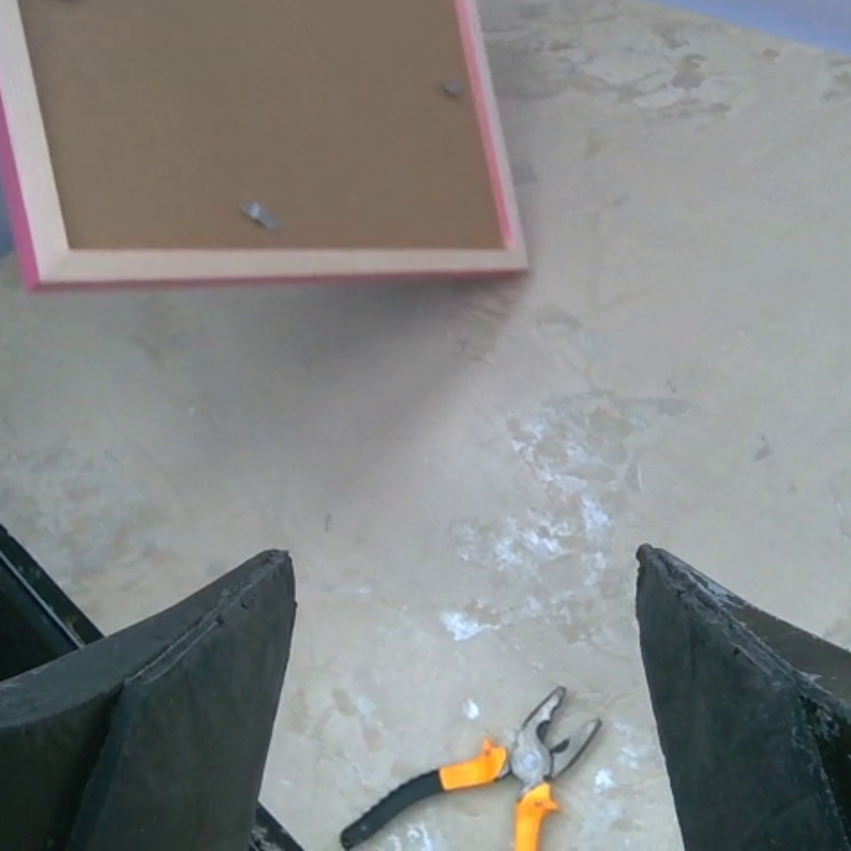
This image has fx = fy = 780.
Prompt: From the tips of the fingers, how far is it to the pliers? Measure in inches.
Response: About 11.1 inches.

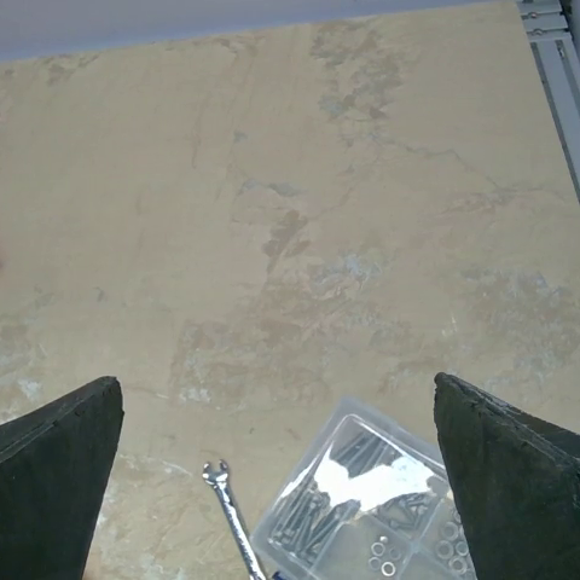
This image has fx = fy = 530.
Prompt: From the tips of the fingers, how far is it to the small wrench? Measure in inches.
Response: About 12.4 inches.

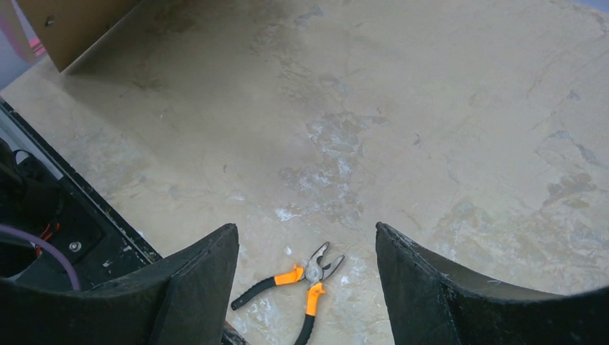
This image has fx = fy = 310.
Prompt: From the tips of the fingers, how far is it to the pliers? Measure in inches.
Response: About 9.1 inches.

